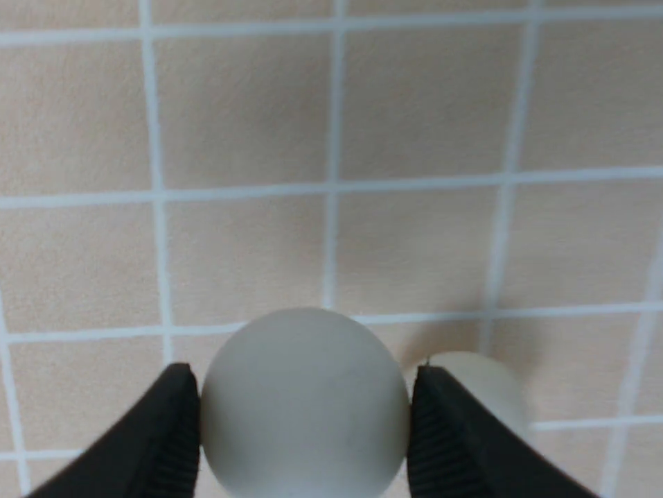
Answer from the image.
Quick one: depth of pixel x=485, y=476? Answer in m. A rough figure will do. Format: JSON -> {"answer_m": 0.08}
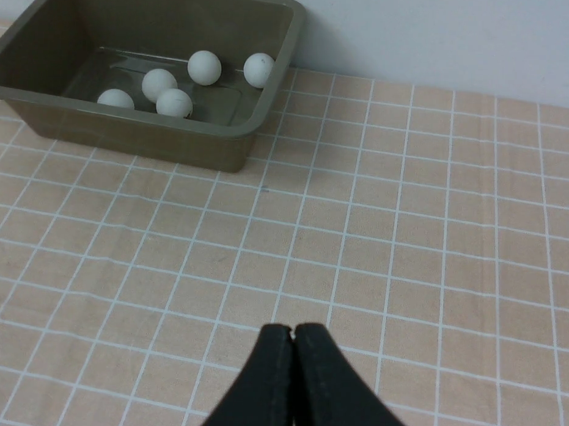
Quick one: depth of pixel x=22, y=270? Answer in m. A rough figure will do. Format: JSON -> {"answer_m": 0.52}
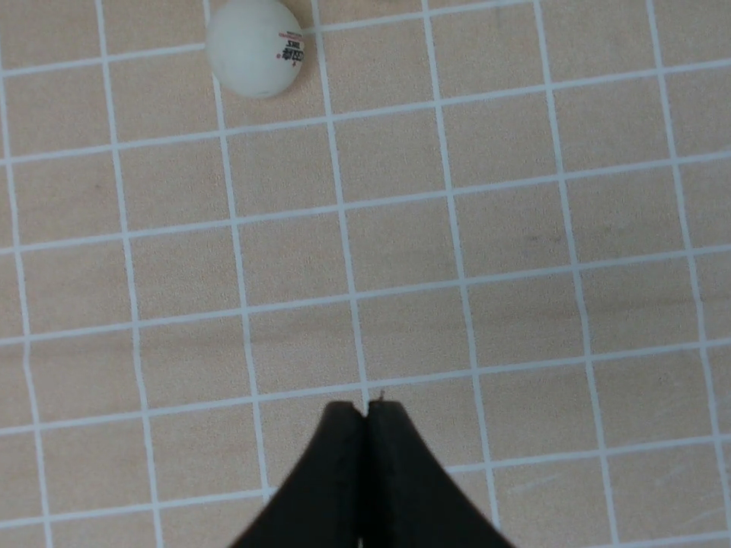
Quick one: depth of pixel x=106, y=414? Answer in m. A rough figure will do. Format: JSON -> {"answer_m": 0.29}
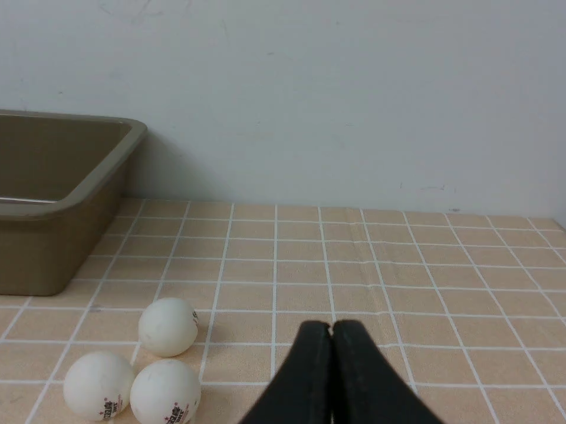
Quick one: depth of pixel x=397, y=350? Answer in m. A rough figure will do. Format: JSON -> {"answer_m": 0.39}
